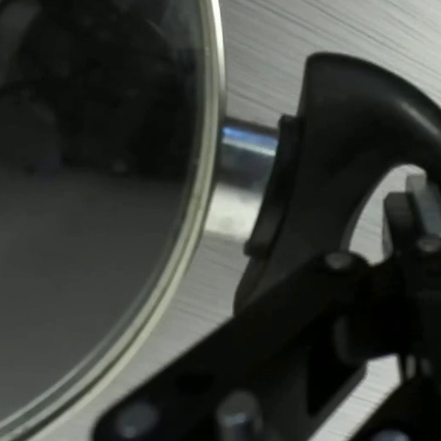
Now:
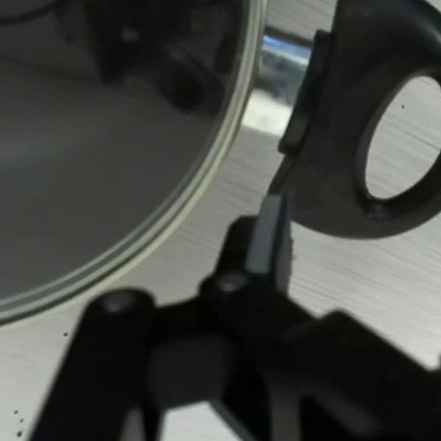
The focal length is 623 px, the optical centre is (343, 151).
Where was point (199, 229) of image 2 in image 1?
[173, 294]
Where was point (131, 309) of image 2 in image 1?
on the gripper
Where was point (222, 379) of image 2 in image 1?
on the gripper
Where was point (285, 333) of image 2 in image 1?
on the gripper
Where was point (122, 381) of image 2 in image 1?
on the gripper
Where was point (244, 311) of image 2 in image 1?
on the gripper
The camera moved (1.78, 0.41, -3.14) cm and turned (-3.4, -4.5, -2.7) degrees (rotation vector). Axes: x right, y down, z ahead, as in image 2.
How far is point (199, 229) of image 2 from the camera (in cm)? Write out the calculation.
In image 1: (173, 294)
Lens distortion: small
Without the rotation = (173, 294) rotated by (3.4, 4.5, 2.7) degrees = (221, 247)
Shift in x = 221 - 199 = 22 px
Pixels from centre = 221 - 343 = -122 px
Depth = (focal length * move right - pixels from centre * move ahead) / shift = (623 * 1.78 - (-122) * (-3.14)) / 22 = (1108.94 - 383.08) / 22 = 725.86 / 22 = 33.0 cm
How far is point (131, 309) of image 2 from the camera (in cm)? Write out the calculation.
In image 1: it moves with the camera, so can't triangulate
Depth by eye: about 10.6 cm
